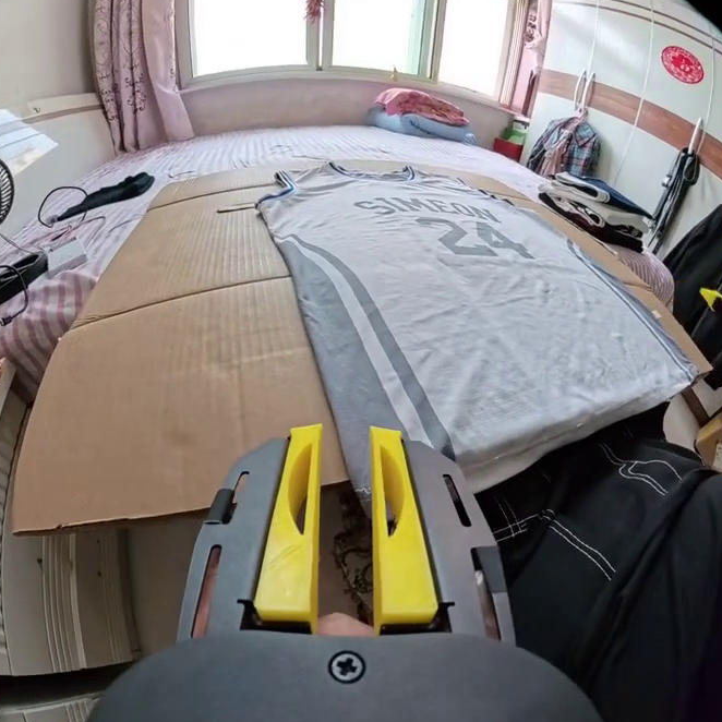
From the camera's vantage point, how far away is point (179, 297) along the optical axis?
402 millimetres

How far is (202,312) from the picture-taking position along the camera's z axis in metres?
0.376

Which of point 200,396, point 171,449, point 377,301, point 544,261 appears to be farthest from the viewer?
point 544,261

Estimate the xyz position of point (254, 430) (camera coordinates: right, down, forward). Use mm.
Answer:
(-97, 61, 263)

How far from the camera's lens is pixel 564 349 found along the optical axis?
15.90 inches

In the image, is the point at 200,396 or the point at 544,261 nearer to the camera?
the point at 200,396

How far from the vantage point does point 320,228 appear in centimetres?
56.4

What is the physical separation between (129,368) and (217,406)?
143mm

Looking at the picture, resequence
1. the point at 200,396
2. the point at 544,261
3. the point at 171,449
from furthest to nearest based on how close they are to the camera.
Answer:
the point at 544,261, the point at 200,396, the point at 171,449

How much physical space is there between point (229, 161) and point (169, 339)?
1.252 m

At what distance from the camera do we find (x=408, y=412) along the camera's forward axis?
0.289 metres

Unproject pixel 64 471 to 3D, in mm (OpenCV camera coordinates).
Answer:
(-299, 93, 202)

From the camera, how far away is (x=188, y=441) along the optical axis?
0.247m

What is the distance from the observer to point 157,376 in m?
0.296

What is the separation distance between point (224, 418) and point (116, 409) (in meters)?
0.133

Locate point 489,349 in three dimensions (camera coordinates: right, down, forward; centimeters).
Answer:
(16.0, -1.9, 37.1)

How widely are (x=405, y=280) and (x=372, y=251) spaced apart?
0.098m

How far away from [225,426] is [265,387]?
5.8 centimetres

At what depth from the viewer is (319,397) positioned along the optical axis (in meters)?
0.296

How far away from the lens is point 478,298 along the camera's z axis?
44.9 centimetres

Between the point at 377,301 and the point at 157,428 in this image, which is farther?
the point at 377,301

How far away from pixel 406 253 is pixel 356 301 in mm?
177

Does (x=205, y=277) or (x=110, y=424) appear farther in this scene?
(x=205, y=277)
